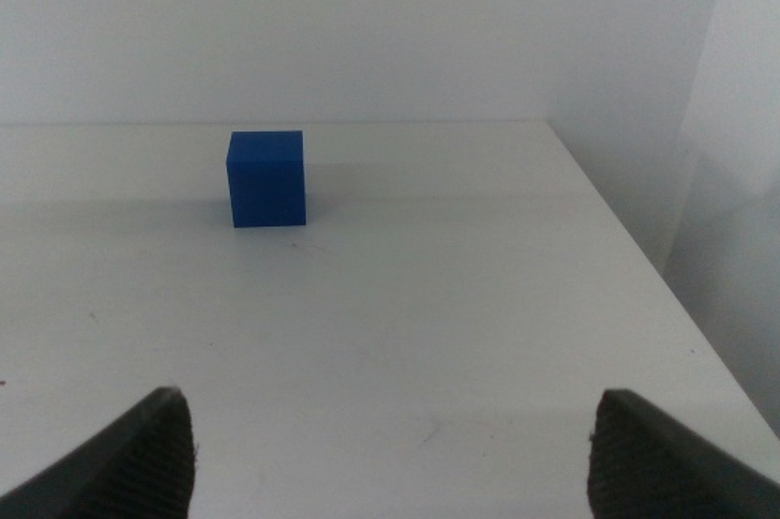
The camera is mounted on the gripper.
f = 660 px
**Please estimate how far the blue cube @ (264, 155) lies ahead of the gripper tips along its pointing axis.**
13.5 in.

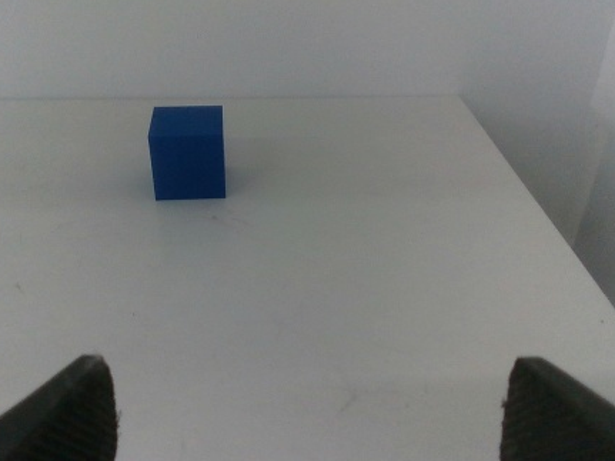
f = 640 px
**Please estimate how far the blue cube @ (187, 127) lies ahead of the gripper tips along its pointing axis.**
13.7 in.

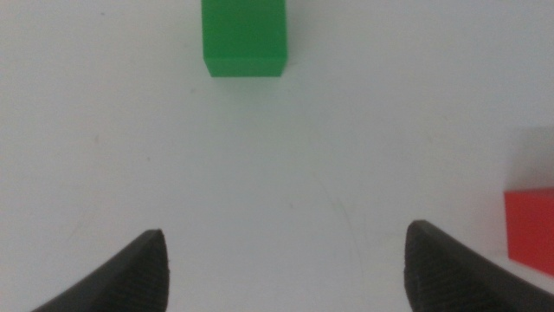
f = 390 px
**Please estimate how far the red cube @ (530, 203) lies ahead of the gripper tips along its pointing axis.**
5.2 in.

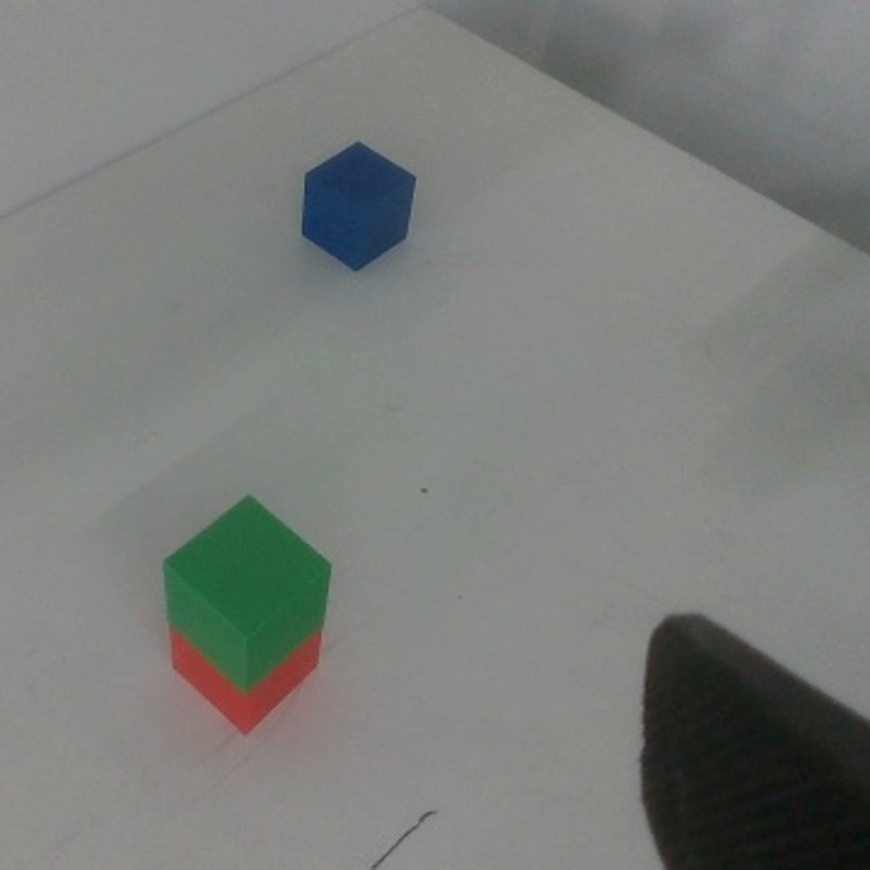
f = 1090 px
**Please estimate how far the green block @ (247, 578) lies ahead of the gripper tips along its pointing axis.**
11.3 in.

